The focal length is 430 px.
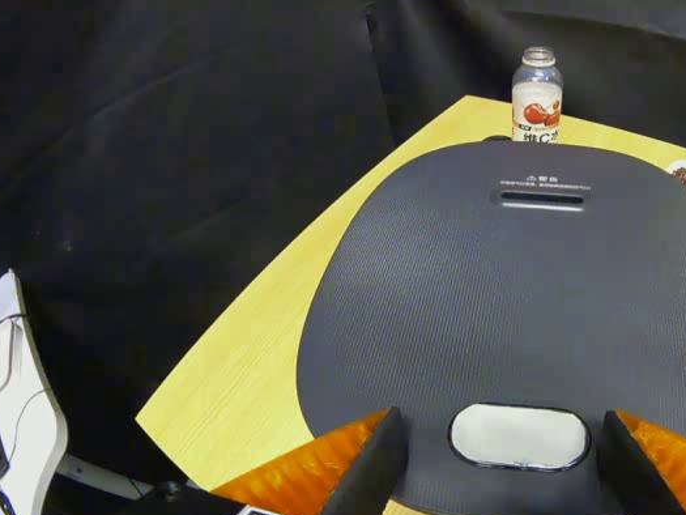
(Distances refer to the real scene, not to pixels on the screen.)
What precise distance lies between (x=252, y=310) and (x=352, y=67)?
1.945 feet

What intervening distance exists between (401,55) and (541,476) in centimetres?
84.5

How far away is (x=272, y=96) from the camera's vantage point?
0.741 m

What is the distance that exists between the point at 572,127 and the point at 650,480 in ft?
1.968

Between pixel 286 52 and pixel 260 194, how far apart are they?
0.317 metres

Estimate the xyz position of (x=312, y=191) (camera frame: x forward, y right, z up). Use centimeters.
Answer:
(91.2, -7.1, 15.9)

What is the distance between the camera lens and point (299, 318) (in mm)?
414

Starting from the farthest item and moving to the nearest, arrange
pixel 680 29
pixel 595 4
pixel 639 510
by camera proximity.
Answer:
1. pixel 595 4
2. pixel 680 29
3. pixel 639 510

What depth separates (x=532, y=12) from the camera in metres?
0.524

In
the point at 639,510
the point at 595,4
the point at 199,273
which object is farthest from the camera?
the point at 199,273

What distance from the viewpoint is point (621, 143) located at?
0.476 metres

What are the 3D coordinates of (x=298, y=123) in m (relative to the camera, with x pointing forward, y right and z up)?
(0.799, -0.106, 0.292)

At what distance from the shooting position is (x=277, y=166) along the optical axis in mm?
838

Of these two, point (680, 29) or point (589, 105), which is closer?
point (680, 29)

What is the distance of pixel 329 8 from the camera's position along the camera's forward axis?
2.189 ft

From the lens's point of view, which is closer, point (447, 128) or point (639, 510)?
point (639, 510)

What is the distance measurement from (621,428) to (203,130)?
0.780m

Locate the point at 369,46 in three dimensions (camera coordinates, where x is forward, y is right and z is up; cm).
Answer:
(75.3, 1.3, 47.5)

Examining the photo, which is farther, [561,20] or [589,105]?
[589,105]

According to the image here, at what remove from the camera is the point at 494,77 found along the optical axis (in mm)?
667

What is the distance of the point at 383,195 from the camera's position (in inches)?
9.24

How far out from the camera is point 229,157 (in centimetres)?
77.5

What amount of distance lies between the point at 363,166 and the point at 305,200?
159mm
